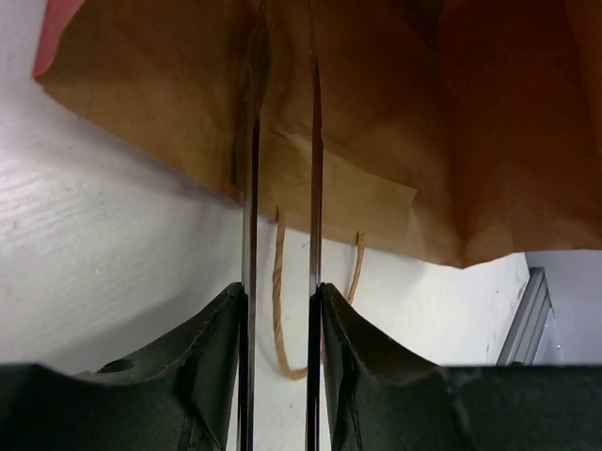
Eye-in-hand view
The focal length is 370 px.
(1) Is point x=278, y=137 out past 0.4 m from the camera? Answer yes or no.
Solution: no
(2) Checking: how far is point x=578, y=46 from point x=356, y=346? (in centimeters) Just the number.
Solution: 30.4
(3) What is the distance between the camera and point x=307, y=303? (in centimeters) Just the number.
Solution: 22.3
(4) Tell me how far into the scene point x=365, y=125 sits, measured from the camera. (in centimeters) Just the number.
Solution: 26.8
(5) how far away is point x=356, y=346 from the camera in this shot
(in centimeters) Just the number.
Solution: 8.4
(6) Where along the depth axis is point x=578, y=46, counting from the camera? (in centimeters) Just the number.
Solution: 26.4
